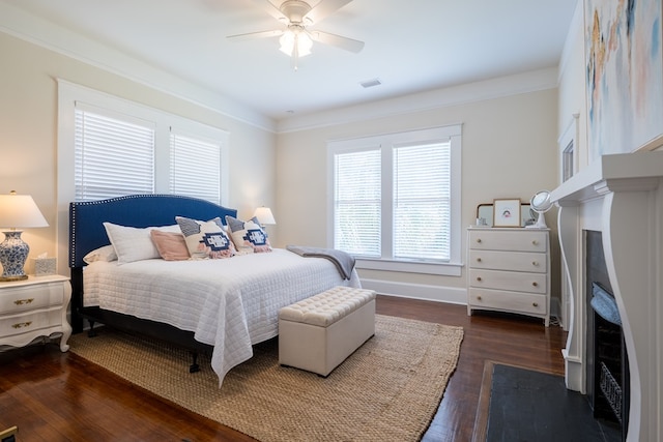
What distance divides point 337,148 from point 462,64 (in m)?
2.10

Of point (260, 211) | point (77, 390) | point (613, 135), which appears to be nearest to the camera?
point (613, 135)

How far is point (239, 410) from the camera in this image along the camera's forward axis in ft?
6.01

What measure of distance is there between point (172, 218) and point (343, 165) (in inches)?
101

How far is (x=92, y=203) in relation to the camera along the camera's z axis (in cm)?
310

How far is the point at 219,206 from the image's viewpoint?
4.38 meters

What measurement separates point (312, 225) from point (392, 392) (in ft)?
11.6

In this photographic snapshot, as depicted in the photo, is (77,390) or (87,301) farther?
(87,301)

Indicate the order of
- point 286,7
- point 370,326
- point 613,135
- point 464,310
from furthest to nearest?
1. point 464,310
2. point 370,326
3. point 286,7
4. point 613,135

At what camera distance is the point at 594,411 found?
172cm

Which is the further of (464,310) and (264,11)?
(464,310)

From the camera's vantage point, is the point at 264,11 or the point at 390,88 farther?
the point at 390,88

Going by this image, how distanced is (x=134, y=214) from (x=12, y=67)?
1529 millimetres

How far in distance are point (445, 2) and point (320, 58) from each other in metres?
1.35

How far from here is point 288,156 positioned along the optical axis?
5.52 metres

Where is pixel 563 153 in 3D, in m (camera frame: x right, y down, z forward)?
(2.37, -0.69, 3.29)

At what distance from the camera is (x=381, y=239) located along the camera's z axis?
4.71m

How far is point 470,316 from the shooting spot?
12.0 feet

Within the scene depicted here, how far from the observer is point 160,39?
3.08m

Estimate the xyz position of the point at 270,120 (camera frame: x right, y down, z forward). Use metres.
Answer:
(-1.03, -1.70, 5.46)

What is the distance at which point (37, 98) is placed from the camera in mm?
2842

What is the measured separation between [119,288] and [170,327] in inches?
27.2

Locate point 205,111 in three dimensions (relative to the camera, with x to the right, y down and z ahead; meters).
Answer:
(-1.70, -1.48, 4.34)
